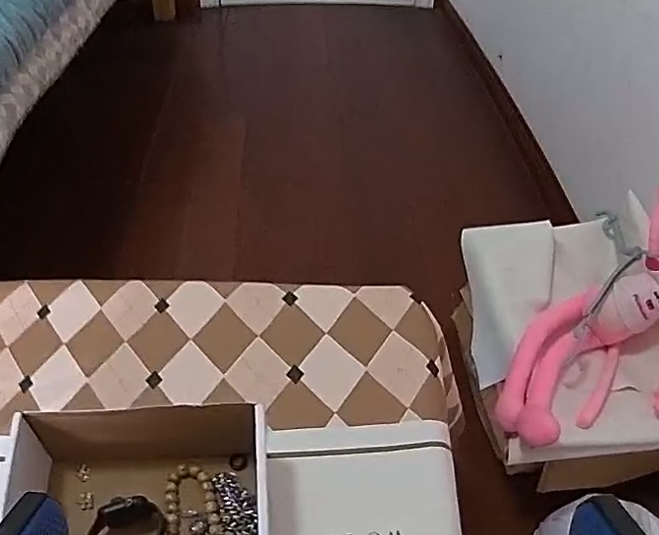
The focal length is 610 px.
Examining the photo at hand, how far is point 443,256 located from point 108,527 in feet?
3.361

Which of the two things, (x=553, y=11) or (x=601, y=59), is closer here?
(x=601, y=59)

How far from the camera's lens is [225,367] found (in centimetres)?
51.6

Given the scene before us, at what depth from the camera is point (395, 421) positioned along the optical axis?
48.5 centimetres

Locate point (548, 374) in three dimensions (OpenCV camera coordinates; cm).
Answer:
(30.5, 14.4, 79.5)

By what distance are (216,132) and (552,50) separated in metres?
0.907

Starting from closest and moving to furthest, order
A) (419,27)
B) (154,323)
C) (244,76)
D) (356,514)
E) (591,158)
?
(356,514)
(154,323)
(591,158)
(244,76)
(419,27)

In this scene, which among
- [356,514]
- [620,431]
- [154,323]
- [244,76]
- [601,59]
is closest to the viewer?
[356,514]

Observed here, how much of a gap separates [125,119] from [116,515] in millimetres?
1492

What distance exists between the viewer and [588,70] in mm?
1172

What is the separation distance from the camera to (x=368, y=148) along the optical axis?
1.585m

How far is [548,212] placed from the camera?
1421 millimetres

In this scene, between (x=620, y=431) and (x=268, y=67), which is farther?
(x=268, y=67)

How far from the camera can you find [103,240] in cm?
130.7

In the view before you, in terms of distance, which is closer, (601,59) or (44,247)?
(601,59)

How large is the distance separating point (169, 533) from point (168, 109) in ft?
4.956

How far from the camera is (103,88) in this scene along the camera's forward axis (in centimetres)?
180.7

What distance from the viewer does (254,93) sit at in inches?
70.27

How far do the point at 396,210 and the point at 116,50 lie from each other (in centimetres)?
130.0

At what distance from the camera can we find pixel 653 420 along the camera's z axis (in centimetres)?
77.1

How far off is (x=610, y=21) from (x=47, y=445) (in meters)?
1.191

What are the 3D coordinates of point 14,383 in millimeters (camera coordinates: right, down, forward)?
(-288, 101, 492)

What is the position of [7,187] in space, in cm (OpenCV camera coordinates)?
(-85.0, -22.8, 144.0)
